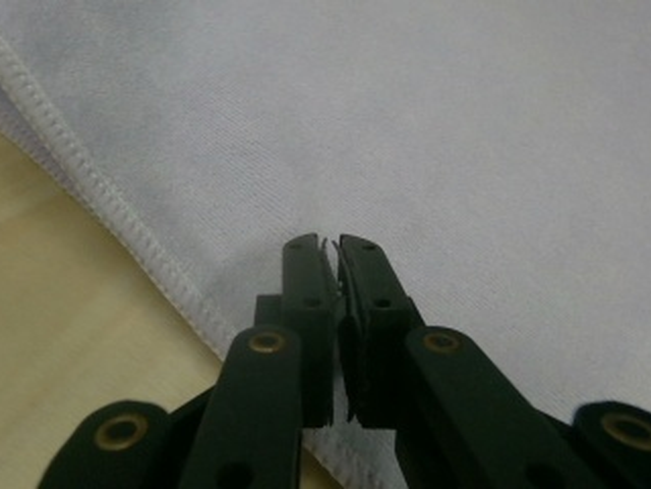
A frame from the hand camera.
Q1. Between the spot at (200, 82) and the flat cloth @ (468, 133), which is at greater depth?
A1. The flat cloth @ (468, 133).

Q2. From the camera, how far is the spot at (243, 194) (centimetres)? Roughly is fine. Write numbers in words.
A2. Twelve centimetres.

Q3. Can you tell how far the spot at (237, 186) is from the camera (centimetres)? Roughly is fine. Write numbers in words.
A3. Twelve centimetres.

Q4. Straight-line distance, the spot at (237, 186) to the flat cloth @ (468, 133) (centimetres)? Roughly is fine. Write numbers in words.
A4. Ten centimetres.

